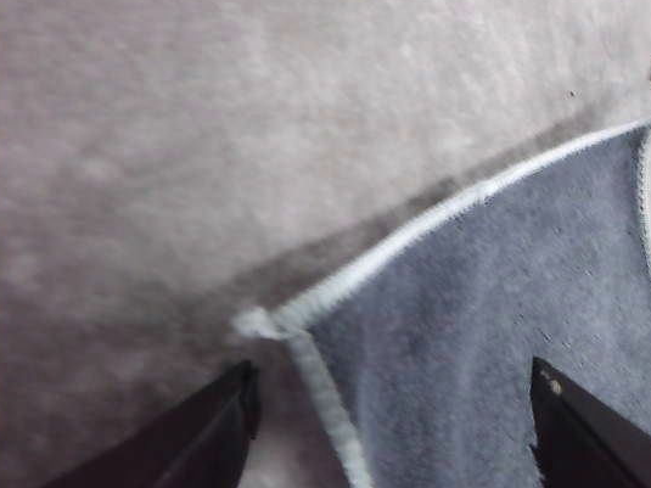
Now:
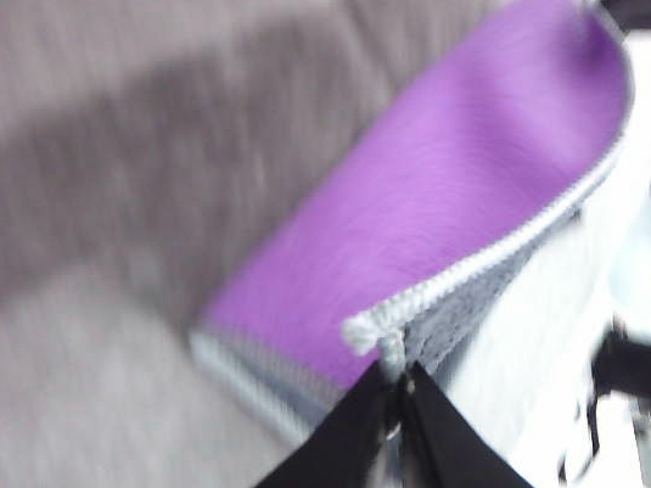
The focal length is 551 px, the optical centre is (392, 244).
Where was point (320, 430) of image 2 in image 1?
on the gripper
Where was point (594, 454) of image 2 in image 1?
out of view
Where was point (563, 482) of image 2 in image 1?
out of view
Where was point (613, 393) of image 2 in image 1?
out of view
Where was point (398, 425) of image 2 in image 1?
on the gripper
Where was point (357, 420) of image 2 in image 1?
on the gripper
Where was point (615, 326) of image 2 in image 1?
out of view
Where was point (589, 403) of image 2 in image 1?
out of view
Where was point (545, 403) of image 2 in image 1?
out of view
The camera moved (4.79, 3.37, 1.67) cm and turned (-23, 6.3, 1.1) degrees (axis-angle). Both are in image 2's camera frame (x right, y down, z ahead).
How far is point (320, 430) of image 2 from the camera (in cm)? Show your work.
Match in image 1: it moves with the camera, so can't triangulate
Estimated depth ≈ 9.1 cm
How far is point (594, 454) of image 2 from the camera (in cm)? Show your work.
Match in image 1: out of view, so can't triangulate
Estimated depth ≈ 52.3 cm
